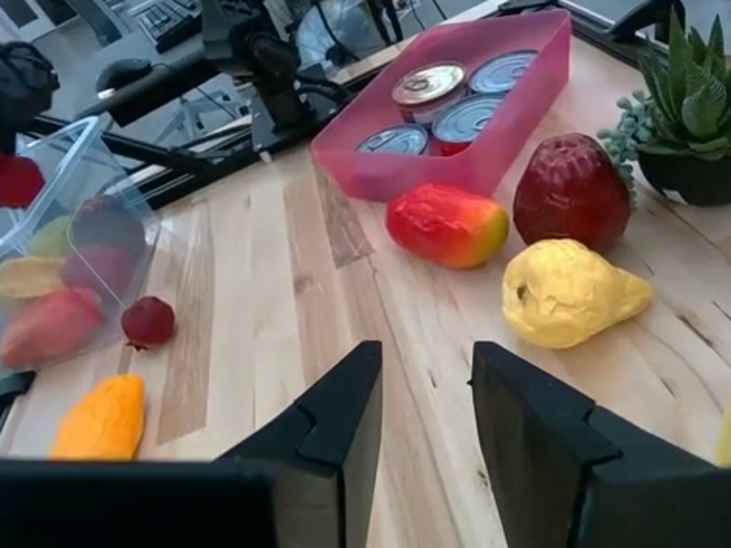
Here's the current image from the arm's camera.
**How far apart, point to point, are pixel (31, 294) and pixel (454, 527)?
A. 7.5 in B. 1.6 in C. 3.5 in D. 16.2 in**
D

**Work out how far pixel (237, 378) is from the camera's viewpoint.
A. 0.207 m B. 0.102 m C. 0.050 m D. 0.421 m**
D

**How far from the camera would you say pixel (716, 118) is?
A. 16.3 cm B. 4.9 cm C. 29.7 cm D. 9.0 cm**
C

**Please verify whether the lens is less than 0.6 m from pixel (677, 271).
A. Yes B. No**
A

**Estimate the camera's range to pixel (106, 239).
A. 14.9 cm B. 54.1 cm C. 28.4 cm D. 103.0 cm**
B

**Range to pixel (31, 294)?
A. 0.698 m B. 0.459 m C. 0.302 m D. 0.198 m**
B

